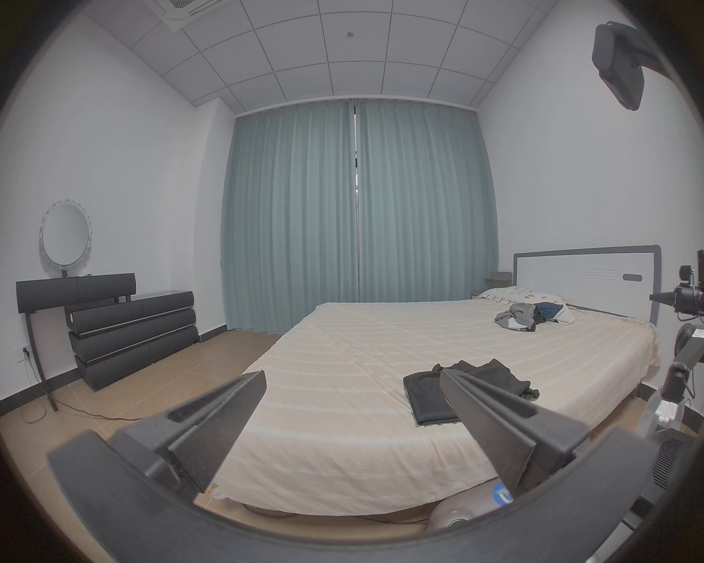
1. I want to know how far the point at (480, 339) is from the camera.
Around 0.71 metres.
2. Give me the depth of the point at (451, 288).
Around 1.98 metres.
3. how far away is the point at (454, 129) from the camera in this shot
Around 1.83 metres.
4. Find the depth of the point at (273, 246).
Around 2.02 metres.
5. is the camera less than 4 metres away from the point at (491, 216)
Yes or no?
Yes.
